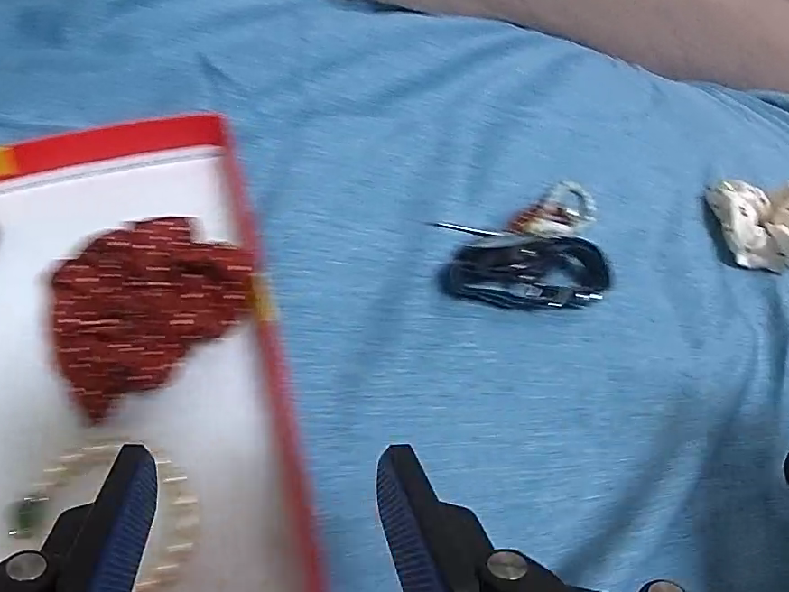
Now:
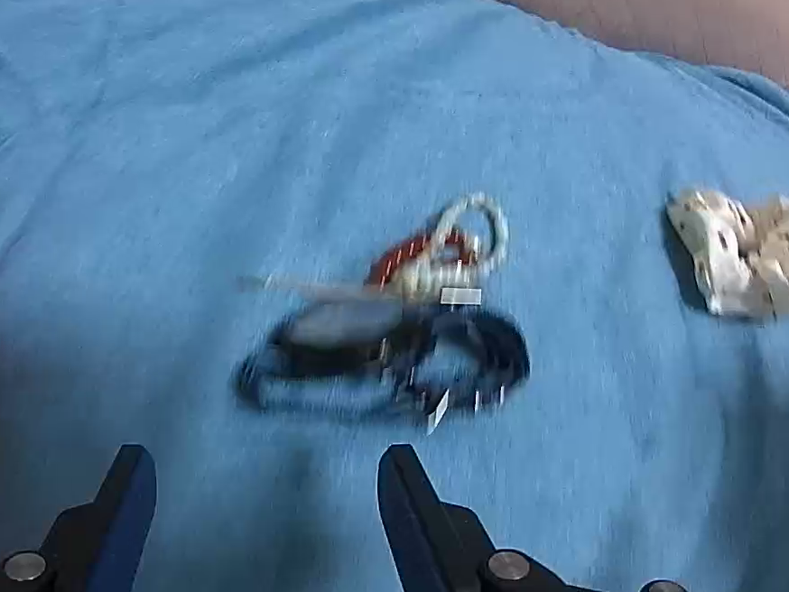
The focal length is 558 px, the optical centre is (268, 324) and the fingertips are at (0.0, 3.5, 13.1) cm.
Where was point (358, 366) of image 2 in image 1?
[508, 274]
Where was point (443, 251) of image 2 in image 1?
[552, 215]
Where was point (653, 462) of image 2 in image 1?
[700, 354]
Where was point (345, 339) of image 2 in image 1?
[499, 259]
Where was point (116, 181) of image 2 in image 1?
[330, 166]
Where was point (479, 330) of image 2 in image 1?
[581, 256]
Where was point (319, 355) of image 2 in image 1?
[485, 267]
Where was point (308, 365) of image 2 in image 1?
[479, 272]
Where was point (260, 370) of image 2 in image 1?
[452, 274]
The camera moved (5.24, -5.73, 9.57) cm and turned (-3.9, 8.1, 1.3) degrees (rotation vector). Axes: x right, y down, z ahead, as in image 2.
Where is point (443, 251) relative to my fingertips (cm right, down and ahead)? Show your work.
In image 1: (552, 215)
Lens distortion: too large to triangulate
Estimated depth ≈ 20.8 cm
Right of the camera ≈ 6.8 cm
Down from the camera ≈ -2.8 cm
From the fingertips = (right, down, depth) - fingertips = (6.8, -2.8, 20.8) - (0.0, 3.5, 13.1) = (6.8, -6.3, 7.7) cm
Is that point where the fingertips would close? no
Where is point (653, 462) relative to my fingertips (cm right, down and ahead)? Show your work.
In image 1: (700, 354)
Lens distortion: too large to triangulate
Estimated depth ≈ 16.8 cm
Right of the camera ≈ 14.4 cm
Down from the camera ≈ 5.2 cm
From the fingertips = (right, down, depth) - fingertips = (14.4, 5.2, 16.8) - (0.0, 3.5, 13.1) = (14.4, 1.7, 3.7) cm
Is that point where the fingertips would close? no
